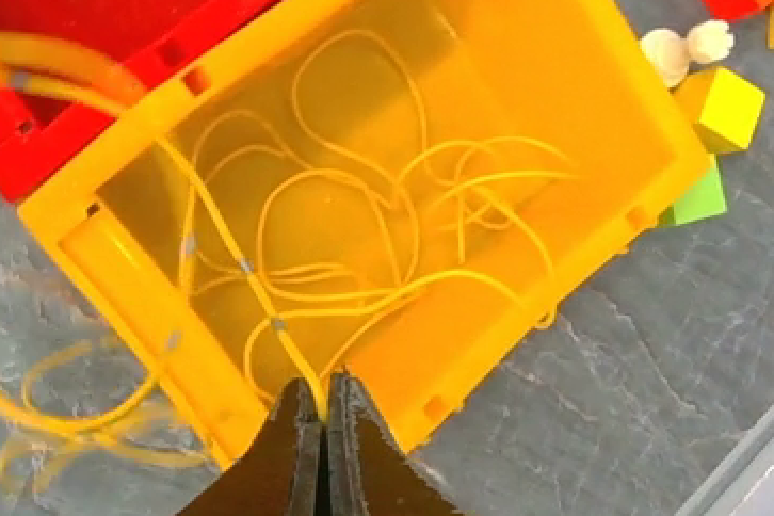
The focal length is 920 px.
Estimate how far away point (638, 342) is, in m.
0.379
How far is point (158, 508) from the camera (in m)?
0.320
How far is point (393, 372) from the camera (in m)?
0.292
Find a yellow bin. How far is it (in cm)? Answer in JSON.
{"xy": [429, 133], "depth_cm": 34.5}
